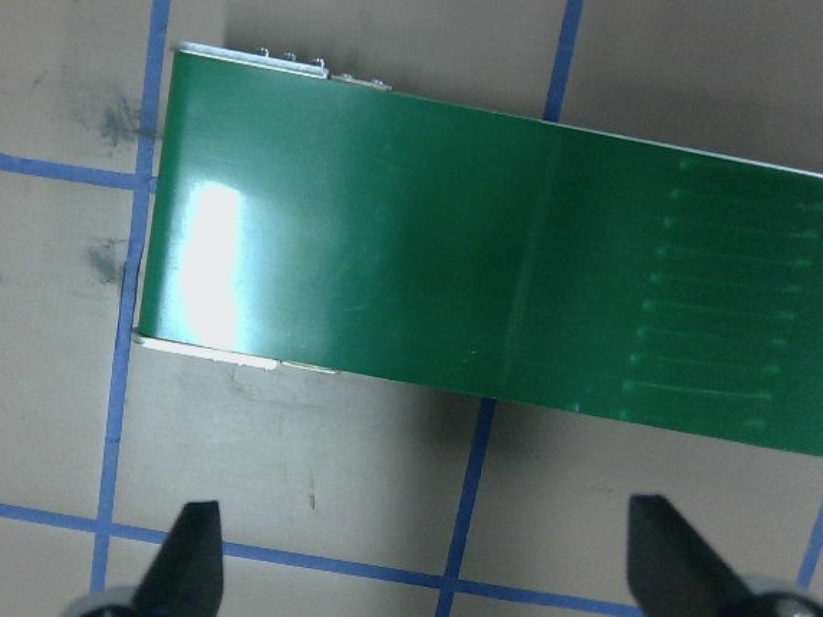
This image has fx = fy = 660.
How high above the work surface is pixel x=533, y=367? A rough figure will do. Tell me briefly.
Its height is 3 in.
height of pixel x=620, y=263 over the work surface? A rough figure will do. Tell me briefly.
Its height is 3 in.
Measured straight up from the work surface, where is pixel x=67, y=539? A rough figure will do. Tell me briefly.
It's 0 in up.
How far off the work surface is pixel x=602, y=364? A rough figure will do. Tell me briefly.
It's 3 in up.
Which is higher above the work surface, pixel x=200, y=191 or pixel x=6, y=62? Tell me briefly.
It's pixel x=200, y=191.
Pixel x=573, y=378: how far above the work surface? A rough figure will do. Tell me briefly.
Its height is 3 in.
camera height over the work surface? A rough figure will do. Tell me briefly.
The camera is at 16 in.
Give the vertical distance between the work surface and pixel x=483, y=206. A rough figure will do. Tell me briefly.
It's 3 in up.
